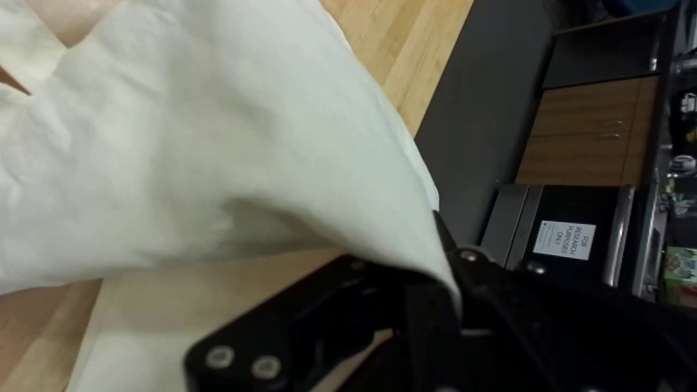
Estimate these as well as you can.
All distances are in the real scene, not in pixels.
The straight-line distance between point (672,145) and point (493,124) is 1.1m.
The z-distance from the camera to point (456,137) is 2.1m.
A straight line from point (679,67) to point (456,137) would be 1.5m long.
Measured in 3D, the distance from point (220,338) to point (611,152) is 2.6m.
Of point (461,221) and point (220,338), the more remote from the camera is point (461,221).
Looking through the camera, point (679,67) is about 2.4m away.
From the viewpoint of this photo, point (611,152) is 2.2m away.
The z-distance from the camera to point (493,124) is 2.4m.
